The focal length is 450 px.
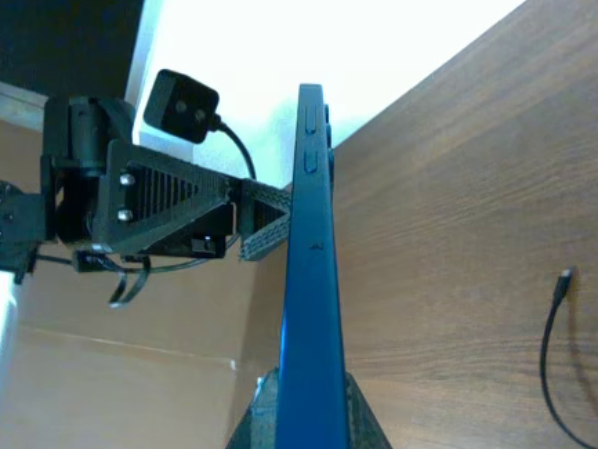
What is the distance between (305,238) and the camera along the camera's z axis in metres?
0.10

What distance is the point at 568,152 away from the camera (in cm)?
39.9

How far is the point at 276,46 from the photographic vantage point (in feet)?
2.13

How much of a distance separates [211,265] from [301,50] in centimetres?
57.7

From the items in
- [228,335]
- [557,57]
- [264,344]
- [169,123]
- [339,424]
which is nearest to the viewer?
[339,424]

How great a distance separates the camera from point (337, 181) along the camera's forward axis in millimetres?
830

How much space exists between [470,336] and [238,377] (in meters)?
0.68

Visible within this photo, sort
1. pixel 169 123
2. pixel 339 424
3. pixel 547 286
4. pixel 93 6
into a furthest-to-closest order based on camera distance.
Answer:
pixel 93 6
pixel 547 286
pixel 169 123
pixel 339 424

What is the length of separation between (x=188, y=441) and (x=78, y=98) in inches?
31.37

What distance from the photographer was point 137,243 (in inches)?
10.49

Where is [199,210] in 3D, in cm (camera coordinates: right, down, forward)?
(-5.6, -0.8, 25.6)

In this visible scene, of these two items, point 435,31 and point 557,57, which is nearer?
point 557,57

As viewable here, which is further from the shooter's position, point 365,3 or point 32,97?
point 32,97

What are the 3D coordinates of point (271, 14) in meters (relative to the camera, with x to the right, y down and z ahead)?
(-0.036, -0.277, 0.596)

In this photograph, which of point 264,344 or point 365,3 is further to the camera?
point 264,344

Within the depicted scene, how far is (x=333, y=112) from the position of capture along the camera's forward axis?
30.76 inches

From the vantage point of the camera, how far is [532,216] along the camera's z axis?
1.364 feet

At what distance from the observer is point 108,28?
3.705 feet

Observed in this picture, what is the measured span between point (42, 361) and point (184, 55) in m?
0.63

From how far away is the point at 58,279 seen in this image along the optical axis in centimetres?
92.4

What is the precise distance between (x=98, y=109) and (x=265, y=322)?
65.9 centimetres

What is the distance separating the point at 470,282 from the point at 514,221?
0.08 metres

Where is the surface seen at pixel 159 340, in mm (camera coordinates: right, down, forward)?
(-297, 248, 967)
